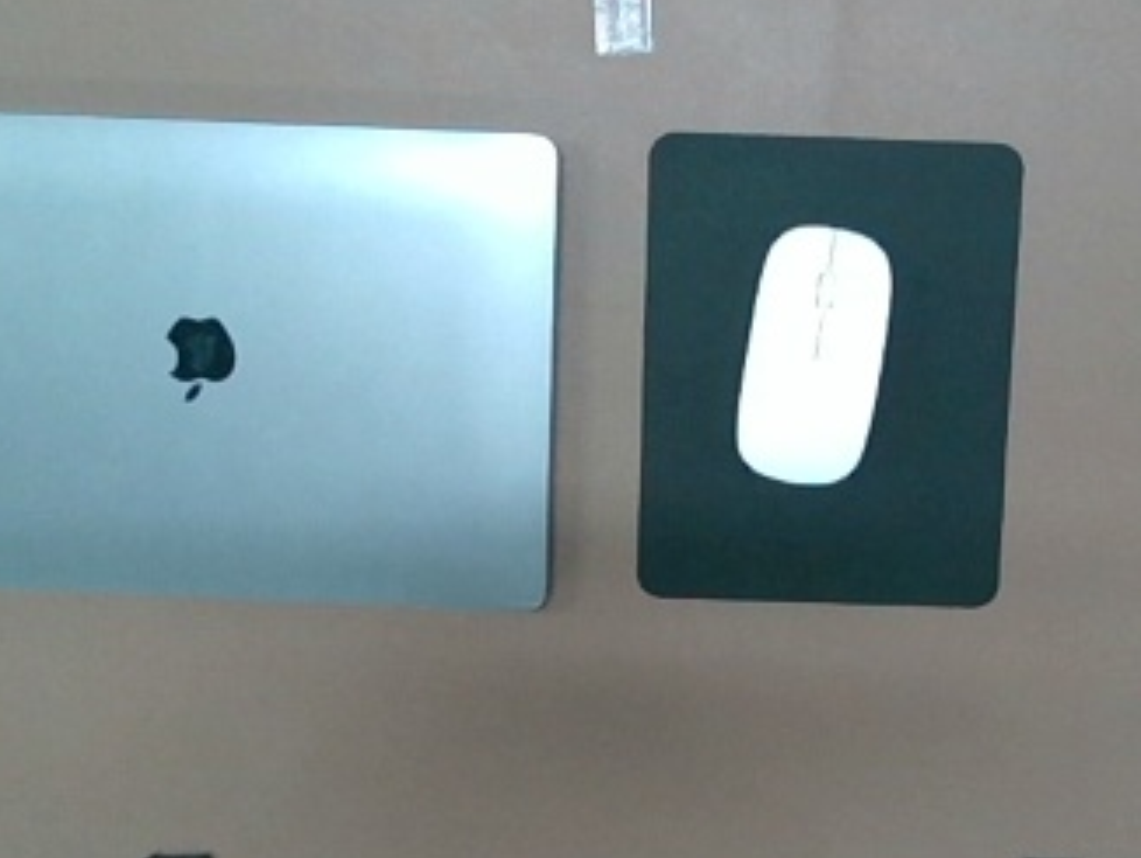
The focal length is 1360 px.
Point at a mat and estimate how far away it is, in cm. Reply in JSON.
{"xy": [698, 523], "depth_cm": 61.3}
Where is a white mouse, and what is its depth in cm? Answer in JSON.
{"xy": [817, 351], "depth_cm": 60.3}
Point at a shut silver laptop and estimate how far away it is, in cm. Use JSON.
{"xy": [208, 351], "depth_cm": 59.5}
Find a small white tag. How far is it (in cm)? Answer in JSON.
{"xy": [617, 22], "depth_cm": 58.8}
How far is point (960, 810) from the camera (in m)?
0.629
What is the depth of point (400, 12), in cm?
58.8
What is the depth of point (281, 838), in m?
0.632
